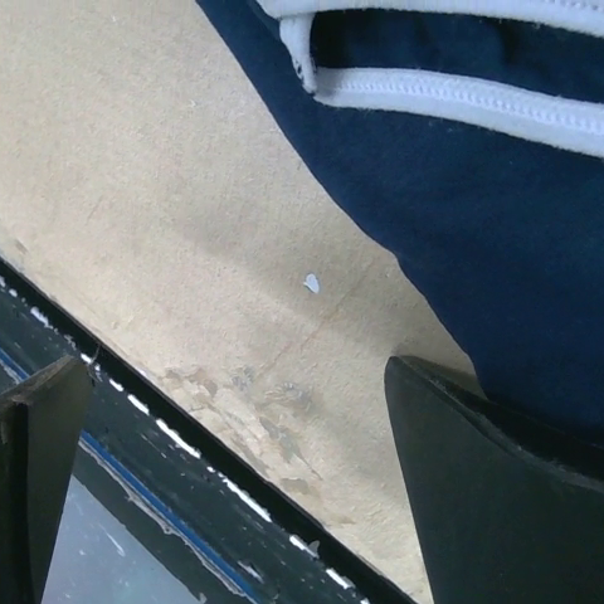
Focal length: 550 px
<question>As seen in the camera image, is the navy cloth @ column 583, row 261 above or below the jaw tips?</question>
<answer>In the camera image, the navy cloth @ column 583, row 261 is above the jaw tips.</answer>
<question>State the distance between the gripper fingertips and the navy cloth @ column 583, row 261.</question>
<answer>It measures 8.6 cm.</answer>
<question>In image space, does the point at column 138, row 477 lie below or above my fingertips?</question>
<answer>In the image, the point at column 138, row 477 is below the fingertips.</answer>
